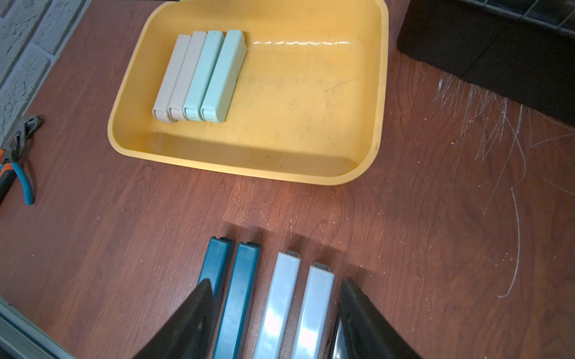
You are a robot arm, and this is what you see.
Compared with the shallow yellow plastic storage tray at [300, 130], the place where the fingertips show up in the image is lower.
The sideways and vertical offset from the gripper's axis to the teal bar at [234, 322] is 52 mm to the left and 150 mm down.
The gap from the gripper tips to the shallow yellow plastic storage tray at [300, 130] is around 234 mm.
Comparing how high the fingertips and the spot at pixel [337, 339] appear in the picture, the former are higher.
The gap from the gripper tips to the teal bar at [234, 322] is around 174 mm.
